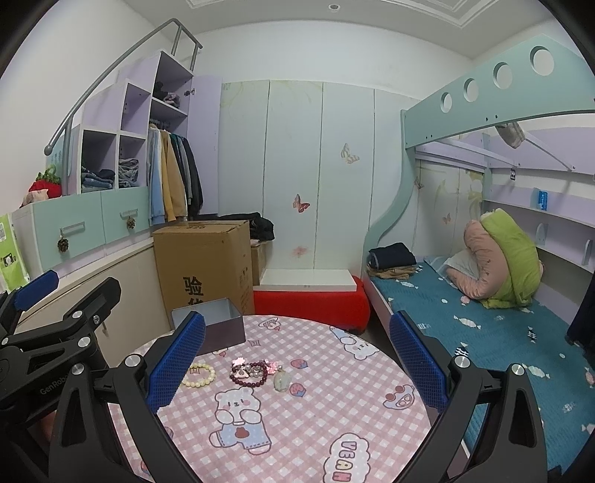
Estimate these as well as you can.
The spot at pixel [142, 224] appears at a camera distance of 1.029 m.
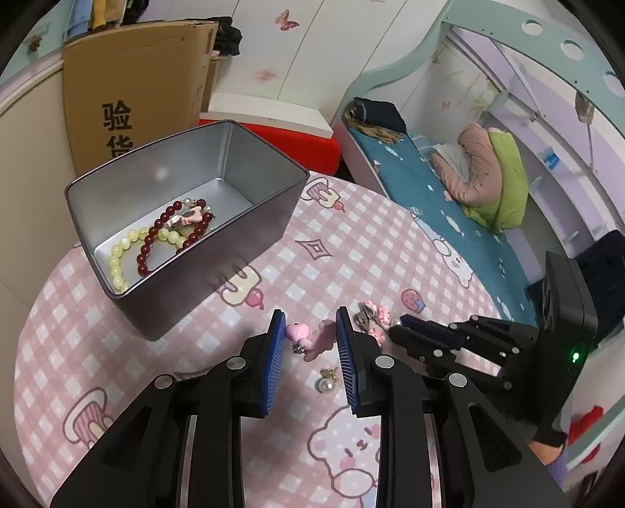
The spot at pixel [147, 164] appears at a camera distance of 0.135 m.
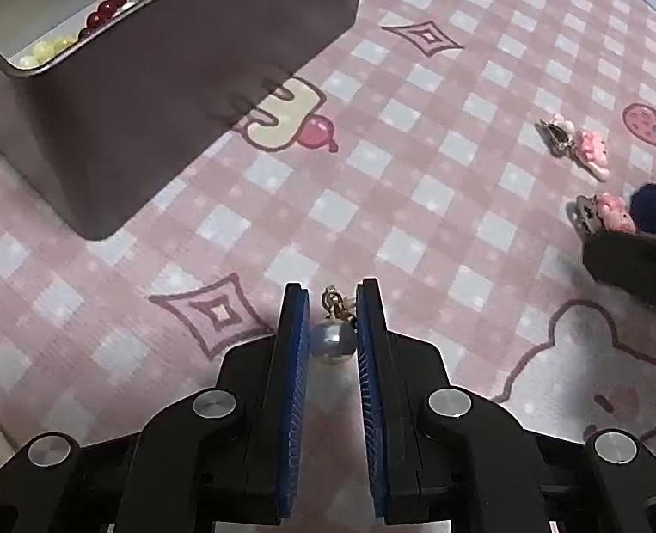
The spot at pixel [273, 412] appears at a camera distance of 0.084 m.
